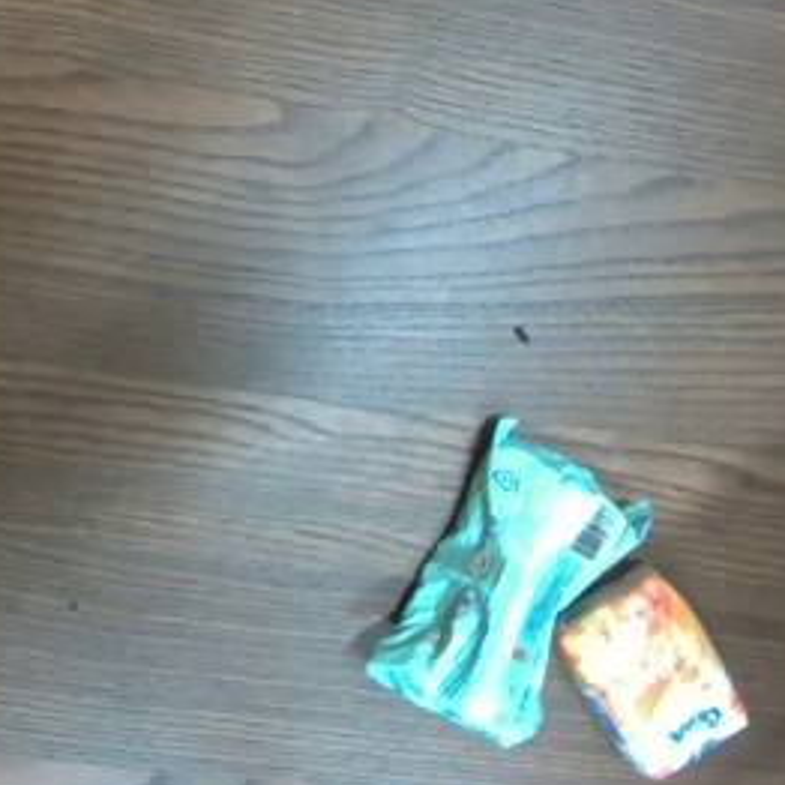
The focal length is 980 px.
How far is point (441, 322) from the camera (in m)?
0.42
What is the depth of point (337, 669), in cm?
41.3
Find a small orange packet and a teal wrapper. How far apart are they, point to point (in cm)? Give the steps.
Small orange packet: pixel (636, 651), depth ≈ 40.4 cm
Teal wrapper: pixel (543, 531), depth ≈ 39.6 cm
Gap across the image ≈ 6.6 cm
Depth gap = 40.4 − 39.6 = 0.8 cm
Straight-line distance = √(gap across the image² + depth gap²) = √(6.6² + 0.8²) = 6.6 cm
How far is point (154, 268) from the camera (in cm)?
40.4
